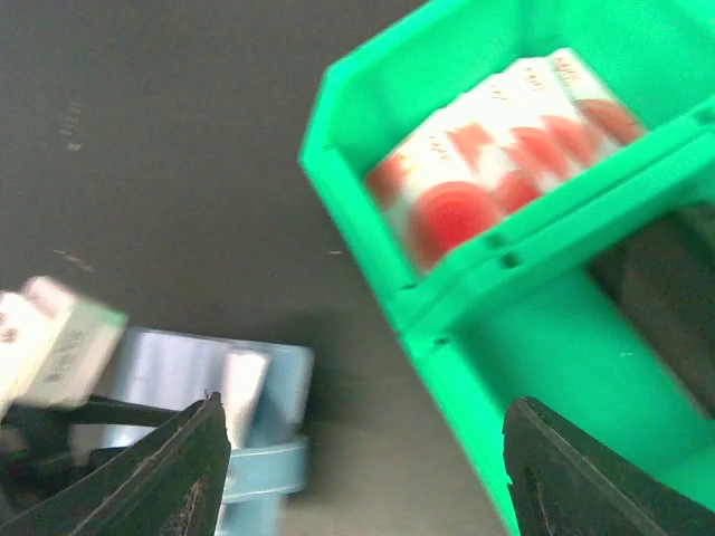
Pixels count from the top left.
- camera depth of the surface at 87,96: 0.374m
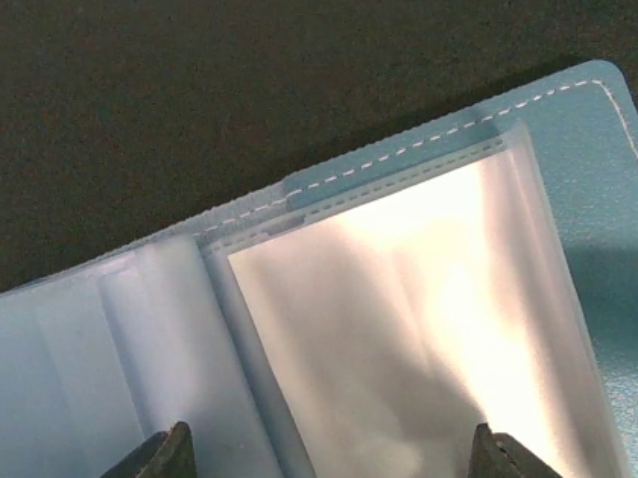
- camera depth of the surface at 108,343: 0.093m
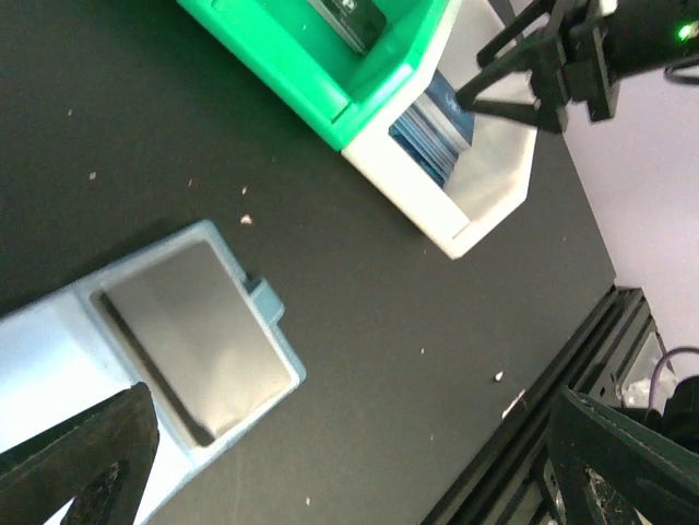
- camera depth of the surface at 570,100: 0.268m
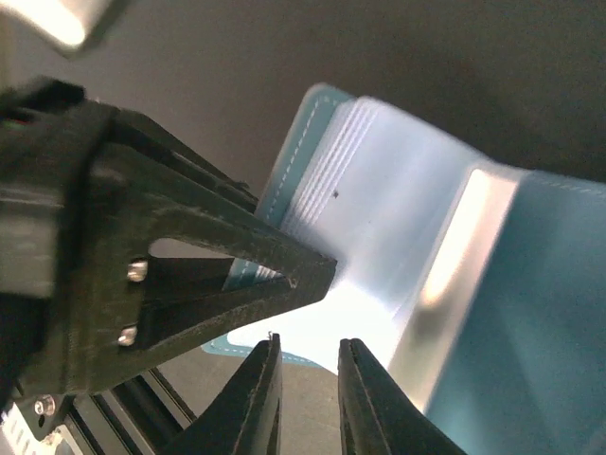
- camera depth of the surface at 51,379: 0.090m
